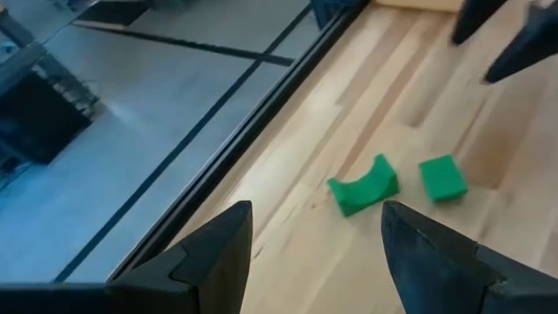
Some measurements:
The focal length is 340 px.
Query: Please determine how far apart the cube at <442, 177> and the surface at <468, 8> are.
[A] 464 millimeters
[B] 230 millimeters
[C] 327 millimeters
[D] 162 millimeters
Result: [D]
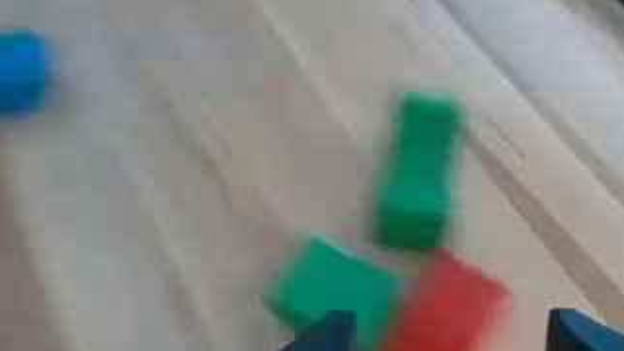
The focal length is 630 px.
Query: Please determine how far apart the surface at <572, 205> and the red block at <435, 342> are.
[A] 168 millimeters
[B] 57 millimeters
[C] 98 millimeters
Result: [C]
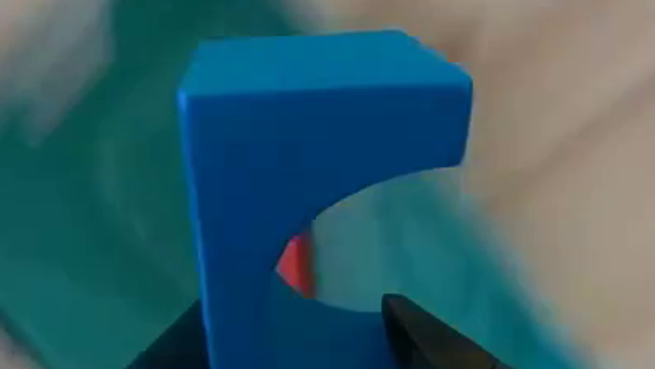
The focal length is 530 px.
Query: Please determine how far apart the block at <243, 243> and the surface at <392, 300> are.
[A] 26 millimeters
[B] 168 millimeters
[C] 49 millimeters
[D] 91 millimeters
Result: [C]
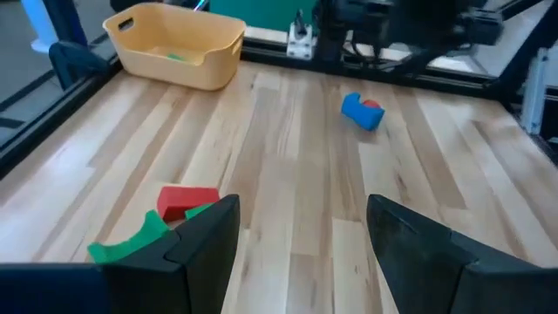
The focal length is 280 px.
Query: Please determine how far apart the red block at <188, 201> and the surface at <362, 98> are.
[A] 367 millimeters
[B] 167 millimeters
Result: [A]
